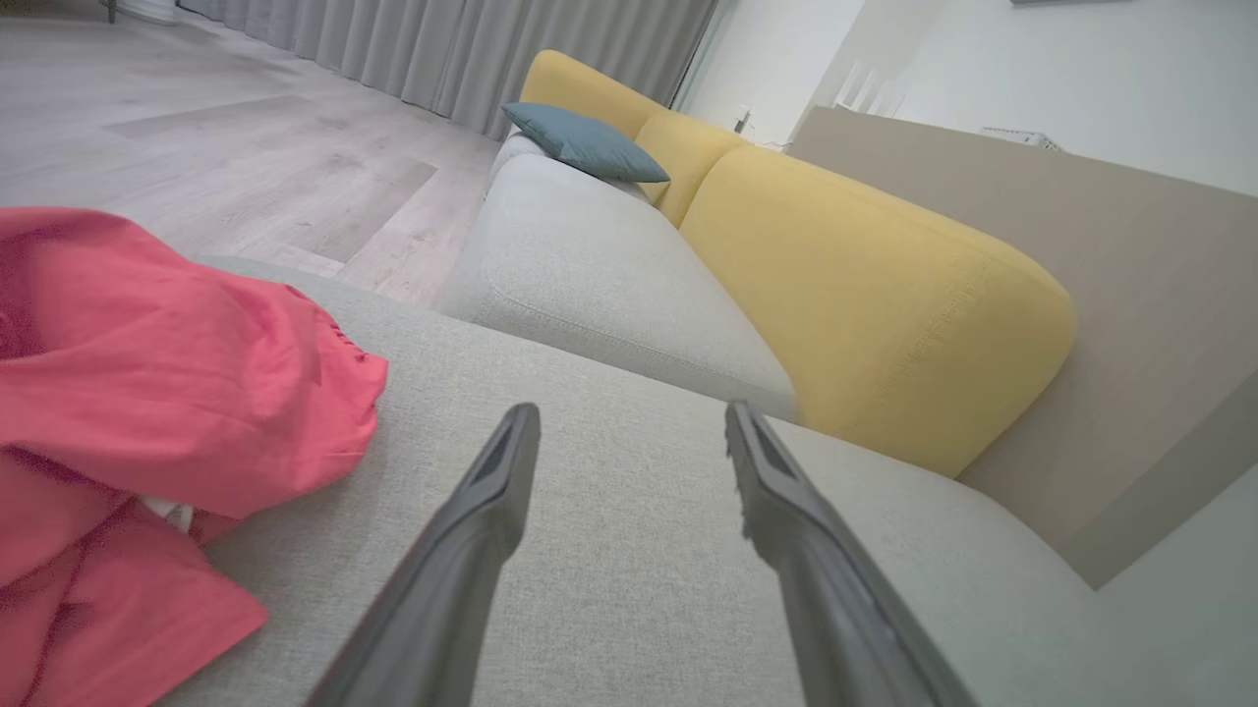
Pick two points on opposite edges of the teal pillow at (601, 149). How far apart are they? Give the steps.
Actual size: about 65.0 cm
Edges: (503, 108), (670, 179)
Size in the image = sqrt((670 - 503)^2 + (179 - 108)^2) = 181 px
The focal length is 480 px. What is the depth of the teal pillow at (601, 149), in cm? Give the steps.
Depth = focal length * actual size / size in the image = 480 * 65.0 / 181 = 172.4 cm
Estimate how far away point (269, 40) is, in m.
2.83
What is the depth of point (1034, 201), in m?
0.89
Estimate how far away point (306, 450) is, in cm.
19.7
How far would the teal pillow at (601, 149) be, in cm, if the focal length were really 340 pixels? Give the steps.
Depth = focal length * actual size / size in the image = 340 * 65.0 / 181 = 122.1 cm
